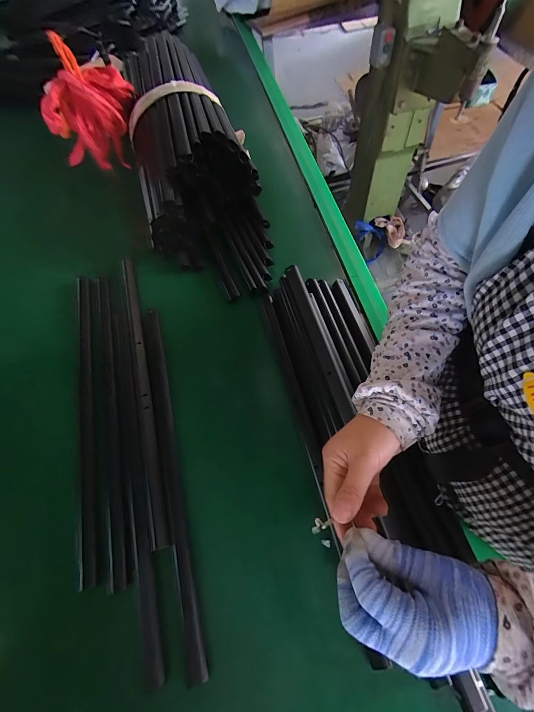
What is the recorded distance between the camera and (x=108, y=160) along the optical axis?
0.79 meters

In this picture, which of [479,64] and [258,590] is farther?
[479,64]

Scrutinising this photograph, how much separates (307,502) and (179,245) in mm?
521

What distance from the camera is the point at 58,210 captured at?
827 millimetres

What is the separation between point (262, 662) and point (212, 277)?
58.4cm

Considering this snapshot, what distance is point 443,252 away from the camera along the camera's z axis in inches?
12.44

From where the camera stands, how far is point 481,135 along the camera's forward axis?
1.70 m

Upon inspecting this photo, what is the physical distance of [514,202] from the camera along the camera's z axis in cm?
21.5

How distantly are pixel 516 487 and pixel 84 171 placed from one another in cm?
101.7

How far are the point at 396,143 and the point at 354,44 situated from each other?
5.405 feet

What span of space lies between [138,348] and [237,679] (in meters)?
0.47

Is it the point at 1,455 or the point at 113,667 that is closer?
the point at 113,667

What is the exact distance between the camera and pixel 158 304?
23.14 inches

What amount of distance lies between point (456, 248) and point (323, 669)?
495mm

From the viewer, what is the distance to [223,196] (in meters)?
0.62

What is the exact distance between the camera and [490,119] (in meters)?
1.65

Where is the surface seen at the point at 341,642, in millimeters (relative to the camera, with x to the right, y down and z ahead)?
(91, 347, 364)

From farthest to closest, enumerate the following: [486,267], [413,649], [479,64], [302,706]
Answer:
[479,64]
[302,706]
[486,267]
[413,649]

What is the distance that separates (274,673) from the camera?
0.36 meters

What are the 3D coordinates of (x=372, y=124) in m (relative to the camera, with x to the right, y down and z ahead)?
(0.349, -0.762, 1.011)

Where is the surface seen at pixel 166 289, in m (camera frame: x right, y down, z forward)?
(-0.190, -0.127, 0.607)

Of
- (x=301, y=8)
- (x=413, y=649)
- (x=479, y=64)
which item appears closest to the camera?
(x=413, y=649)

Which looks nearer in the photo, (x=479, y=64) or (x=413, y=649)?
(x=413, y=649)
